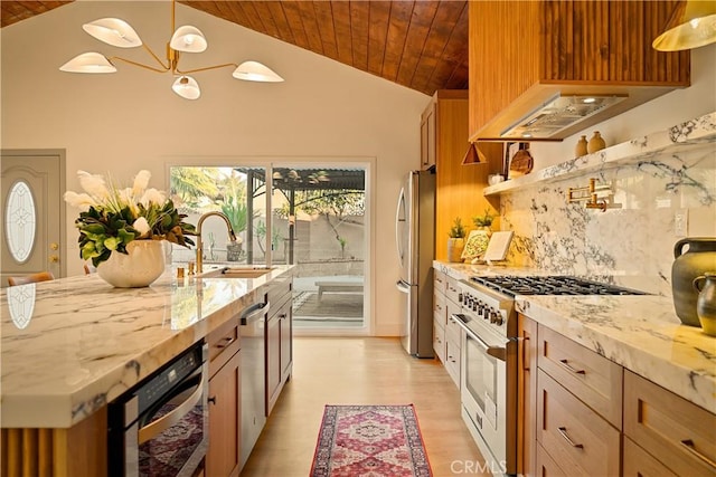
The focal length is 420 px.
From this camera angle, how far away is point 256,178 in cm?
504

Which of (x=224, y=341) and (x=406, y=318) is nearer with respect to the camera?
(x=224, y=341)

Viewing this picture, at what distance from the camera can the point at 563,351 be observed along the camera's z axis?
58.6 inches

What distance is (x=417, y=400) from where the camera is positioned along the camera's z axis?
3043mm

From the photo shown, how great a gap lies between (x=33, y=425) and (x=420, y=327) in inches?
143

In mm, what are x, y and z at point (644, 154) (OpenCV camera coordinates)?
(1257, -367, 1832)

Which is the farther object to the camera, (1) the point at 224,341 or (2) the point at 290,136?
(2) the point at 290,136

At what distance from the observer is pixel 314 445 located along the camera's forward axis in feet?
7.97

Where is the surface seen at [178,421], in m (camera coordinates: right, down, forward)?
(-0.49, 0.50, 1.14)

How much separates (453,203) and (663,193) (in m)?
2.22

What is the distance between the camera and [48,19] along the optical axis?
16.2 feet

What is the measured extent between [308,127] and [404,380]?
119 inches

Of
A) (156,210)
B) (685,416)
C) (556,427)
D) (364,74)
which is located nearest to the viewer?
(685,416)

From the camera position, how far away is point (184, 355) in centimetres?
122

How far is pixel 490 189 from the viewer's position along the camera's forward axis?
376cm

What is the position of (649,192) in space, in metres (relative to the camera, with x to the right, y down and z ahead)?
(1.35, -0.21, 1.94)

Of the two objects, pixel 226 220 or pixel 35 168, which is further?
pixel 35 168

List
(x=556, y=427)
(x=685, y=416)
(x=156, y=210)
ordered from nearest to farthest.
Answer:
(x=685, y=416)
(x=556, y=427)
(x=156, y=210)

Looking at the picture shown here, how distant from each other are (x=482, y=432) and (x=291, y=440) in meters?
1.10

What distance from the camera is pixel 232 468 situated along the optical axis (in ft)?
5.78

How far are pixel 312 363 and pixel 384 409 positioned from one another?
1.19 meters

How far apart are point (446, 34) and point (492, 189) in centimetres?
137

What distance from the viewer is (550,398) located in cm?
160
